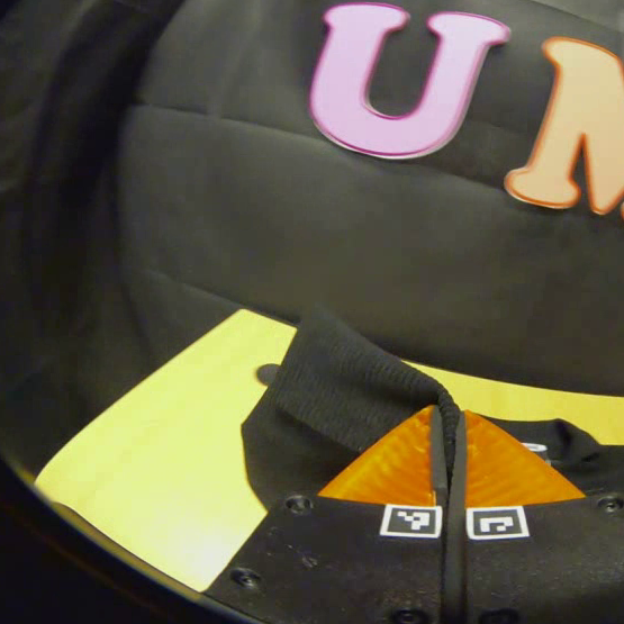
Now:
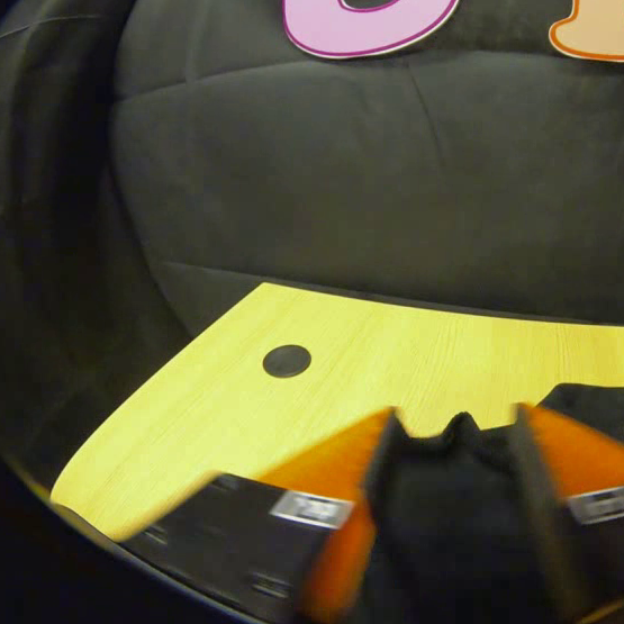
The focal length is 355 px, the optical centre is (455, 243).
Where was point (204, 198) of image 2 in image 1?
[200, 225]
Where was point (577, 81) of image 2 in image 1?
[517, 214]
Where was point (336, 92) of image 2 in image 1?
[341, 178]
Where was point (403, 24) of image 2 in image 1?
[405, 139]
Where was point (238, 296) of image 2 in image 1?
[219, 316]
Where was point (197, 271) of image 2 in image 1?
[176, 285]
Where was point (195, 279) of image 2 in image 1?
[170, 290]
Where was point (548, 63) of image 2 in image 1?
[501, 197]
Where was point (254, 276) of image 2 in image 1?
[230, 301]
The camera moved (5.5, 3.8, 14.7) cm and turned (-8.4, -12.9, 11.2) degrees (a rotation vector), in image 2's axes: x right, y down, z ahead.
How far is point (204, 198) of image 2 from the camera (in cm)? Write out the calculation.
Match in image 1: (200, 225)
Lens distortion: too large to triangulate
Depth ≈ 44.3 cm
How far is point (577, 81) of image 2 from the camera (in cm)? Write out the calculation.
Match in image 1: (517, 214)
Lens distortion: too large to triangulate
Depth ≈ 30.5 cm
